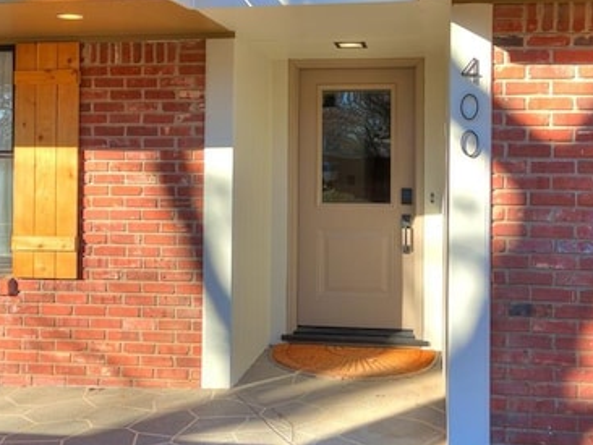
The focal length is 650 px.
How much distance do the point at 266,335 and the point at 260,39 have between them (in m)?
2.45

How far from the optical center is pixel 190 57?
444 centimetres

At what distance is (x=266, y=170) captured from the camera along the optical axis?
5.42m

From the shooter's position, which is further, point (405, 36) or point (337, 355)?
point (337, 355)

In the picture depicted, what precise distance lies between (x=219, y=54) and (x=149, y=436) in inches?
95.5

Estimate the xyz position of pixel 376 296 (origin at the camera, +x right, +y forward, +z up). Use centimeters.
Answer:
(69, 561, -63)

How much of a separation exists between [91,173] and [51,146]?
0.34 m

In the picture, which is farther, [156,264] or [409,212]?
[409,212]

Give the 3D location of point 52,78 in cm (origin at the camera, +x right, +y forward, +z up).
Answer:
(-168, 456, 101)

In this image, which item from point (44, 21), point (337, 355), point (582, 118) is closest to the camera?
point (582, 118)

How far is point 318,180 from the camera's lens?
5.67m

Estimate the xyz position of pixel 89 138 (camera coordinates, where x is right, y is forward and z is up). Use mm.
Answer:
(-1435, 4612, 595)

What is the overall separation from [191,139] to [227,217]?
0.59m

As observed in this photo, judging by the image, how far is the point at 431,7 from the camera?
142 inches

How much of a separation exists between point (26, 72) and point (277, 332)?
284 cm

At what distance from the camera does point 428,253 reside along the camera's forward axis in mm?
5409

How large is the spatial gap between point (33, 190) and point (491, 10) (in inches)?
129

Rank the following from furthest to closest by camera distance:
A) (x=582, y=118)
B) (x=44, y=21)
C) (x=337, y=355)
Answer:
(x=337, y=355) → (x=44, y=21) → (x=582, y=118)

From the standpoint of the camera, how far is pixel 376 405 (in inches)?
168

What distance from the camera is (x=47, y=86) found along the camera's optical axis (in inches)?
180

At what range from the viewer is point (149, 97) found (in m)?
4.52

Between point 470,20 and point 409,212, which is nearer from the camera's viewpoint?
point 470,20

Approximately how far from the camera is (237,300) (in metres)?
4.67
